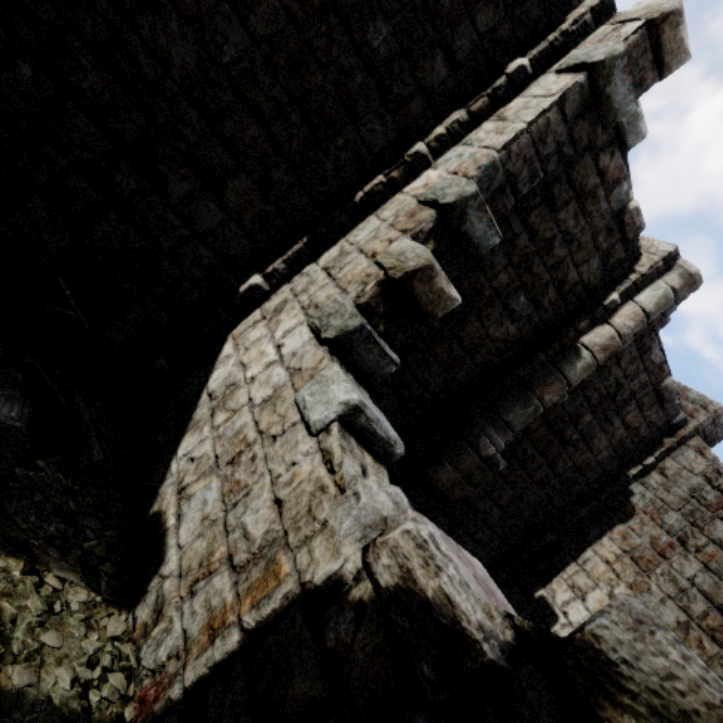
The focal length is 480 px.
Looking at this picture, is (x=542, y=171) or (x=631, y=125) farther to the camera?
(x=631, y=125)

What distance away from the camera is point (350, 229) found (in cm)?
628

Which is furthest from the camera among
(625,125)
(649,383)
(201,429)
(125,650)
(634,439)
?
(634,439)

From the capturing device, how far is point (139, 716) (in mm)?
2948

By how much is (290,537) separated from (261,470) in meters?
0.82

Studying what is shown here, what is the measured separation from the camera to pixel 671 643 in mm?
1726

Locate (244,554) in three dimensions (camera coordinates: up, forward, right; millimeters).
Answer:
(-1364, 3327, -824)

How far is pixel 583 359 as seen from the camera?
8453 mm

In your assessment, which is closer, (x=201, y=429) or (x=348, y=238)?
(x=201, y=429)

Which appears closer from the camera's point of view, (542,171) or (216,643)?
(216,643)

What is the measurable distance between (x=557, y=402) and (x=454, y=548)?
23.3ft

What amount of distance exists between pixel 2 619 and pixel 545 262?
7.98 metres

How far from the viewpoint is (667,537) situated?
10085 millimetres

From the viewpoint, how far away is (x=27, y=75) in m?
4.79

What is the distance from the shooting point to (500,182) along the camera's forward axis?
570 centimetres

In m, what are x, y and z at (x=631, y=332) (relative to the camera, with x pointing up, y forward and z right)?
(0.51, 8.55, 4.87)

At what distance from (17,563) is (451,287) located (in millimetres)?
4331

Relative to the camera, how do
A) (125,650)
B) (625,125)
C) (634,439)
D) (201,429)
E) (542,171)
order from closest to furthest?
1. (125,650)
2. (201,429)
3. (542,171)
4. (625,125)
5. (634,439)

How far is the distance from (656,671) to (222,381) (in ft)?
15.2

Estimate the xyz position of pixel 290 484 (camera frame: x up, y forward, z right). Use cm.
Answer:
(-92, 355, -53)

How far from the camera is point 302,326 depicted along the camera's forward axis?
203 inches

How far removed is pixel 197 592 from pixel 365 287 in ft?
10.3

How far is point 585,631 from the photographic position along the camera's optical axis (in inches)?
75.1
